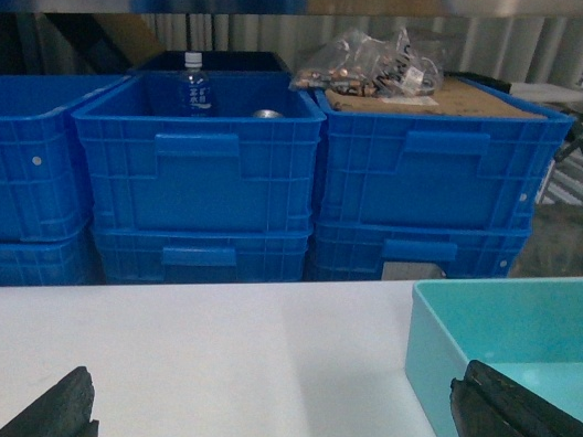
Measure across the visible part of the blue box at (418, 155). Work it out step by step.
True size: about 30.5 cm
Opposite edges: (325, 153), (551, 158)
Apparent size = sqrt((551 - 325)^2 + (158 - 153)^2) = 226 px
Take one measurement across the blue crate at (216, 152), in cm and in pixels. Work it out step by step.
True size: about 29.1 cm
Opposite edges: (86, 152), (315, 152)
Apparent size = 315 - 86 = 229 px
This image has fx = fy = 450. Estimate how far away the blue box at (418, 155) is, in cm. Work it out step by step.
Distance from the camera = focal length * true size / apparent size = 450 * 30.5 / 226 = 60.7 cm
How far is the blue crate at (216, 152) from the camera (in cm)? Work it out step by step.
Distance from the camera = focal length * true size / apparent size = 450 * 29.1 / 229 = 57.2 cm
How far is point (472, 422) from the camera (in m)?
0.097
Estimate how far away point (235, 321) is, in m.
0.533
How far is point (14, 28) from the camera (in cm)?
107.0
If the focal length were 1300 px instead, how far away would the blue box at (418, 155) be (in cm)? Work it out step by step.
Distance from the camera = focal length * true size / apparent size = 1300 * 30.5 / 226 = 175.4 cm
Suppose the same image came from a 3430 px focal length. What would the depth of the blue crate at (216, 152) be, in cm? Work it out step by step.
Distance from the camera = focal length * true size / apparent size = 3430 * 29.1 / 229 = 435.9 cm
